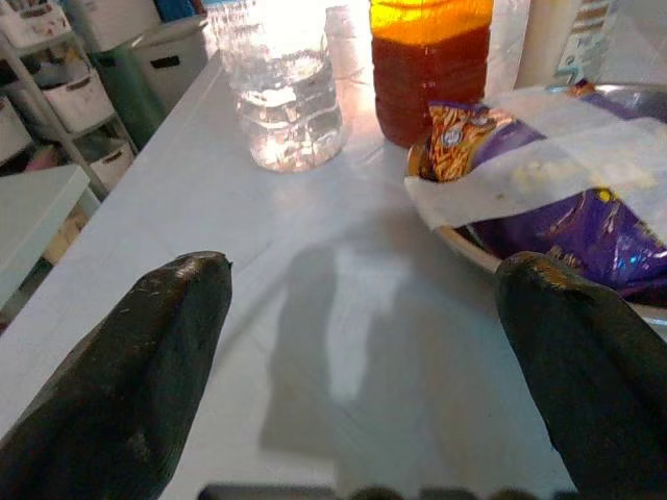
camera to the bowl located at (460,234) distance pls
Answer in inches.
Around 5.9 inches.
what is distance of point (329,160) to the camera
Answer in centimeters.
Around 26.4 centimeters.
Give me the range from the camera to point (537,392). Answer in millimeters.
Around 82 millimeters.
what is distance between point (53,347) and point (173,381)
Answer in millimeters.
Around 145 millimeters.
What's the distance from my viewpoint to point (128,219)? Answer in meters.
Around 0.248 meters.
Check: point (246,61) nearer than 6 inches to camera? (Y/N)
N.
